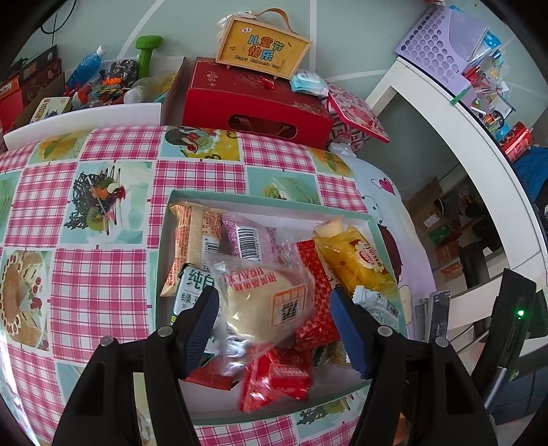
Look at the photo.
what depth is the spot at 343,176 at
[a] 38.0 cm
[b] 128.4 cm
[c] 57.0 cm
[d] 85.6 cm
[a] 38.0 cm
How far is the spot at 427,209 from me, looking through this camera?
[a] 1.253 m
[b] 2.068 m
[a] 1.253 m
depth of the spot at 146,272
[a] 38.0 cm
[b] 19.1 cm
[b] 19.1 cm
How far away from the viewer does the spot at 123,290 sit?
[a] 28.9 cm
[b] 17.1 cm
[b] 17.1 cm
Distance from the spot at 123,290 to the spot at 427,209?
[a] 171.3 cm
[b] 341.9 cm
[a] 171.3 cm
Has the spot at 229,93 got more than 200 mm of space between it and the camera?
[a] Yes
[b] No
[a] Yes
